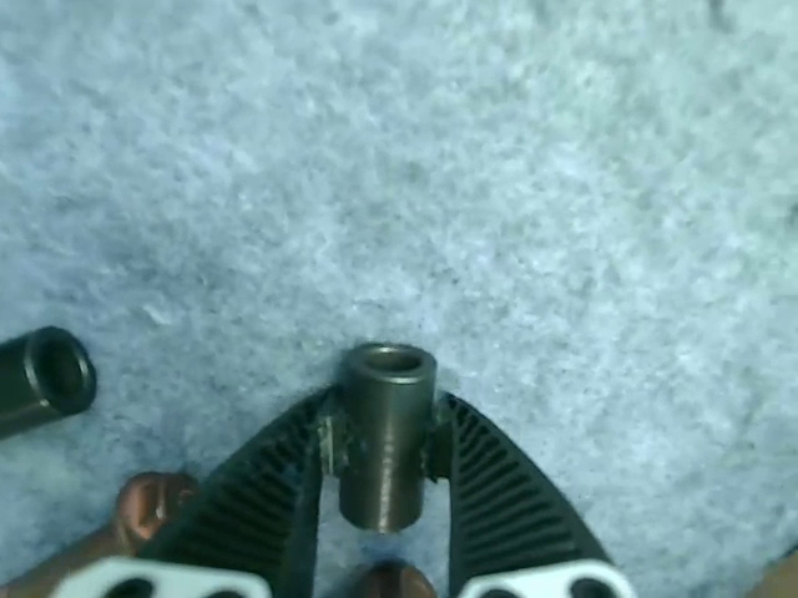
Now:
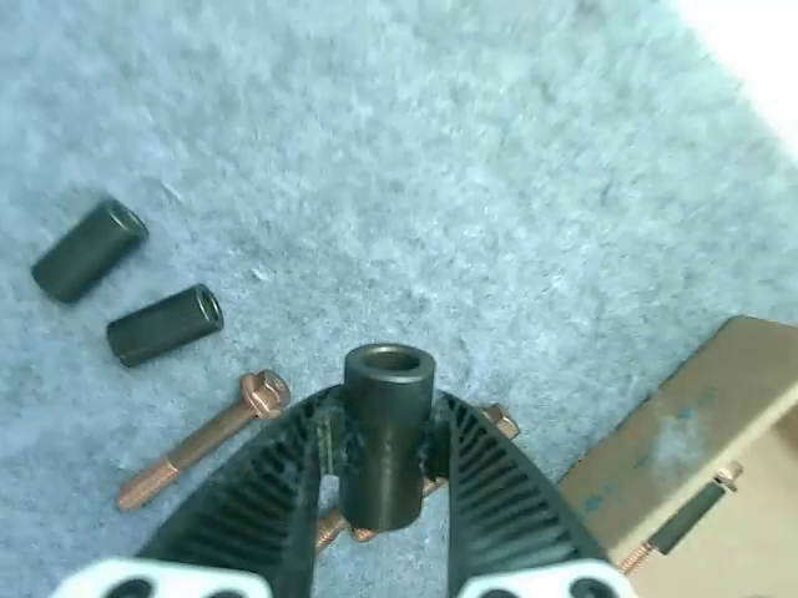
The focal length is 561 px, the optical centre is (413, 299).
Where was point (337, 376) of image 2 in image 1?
hidden
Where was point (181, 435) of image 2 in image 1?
[35, 555]
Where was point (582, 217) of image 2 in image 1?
[750, 248]
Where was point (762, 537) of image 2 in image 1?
out of view
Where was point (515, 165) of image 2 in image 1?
[642, 145]
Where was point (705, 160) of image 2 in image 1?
out of view
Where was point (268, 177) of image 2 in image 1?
[173, 142]
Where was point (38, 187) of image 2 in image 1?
out of view
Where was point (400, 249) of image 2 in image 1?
[415, 286]
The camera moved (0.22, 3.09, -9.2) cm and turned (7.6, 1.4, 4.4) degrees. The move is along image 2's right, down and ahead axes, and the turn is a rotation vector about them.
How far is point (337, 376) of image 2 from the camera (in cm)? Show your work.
Match in image 1: hidden, so can't triangulate
Estimated depth ≈ 21.2 cm
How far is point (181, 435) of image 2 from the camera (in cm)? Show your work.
Match in image 1: (35, 555)
Lens distortion: small
Without the rotation = (35, 555) rotated by (-7.6, -1.4, -4.4) degrees = (10, 690)
Disparity in y = 690 - 435 = 255 px
Pixels from centre = 690 - 299 = 391 px
Depth = (focal length · move down - pixels from centre · move ahead) / disparity = (561 · 3.09 - 391 · (-9.2)) / 255 = (1733.49 - (-3597.2)) / 255 = 5330.69 / 255 = 20.9 cm
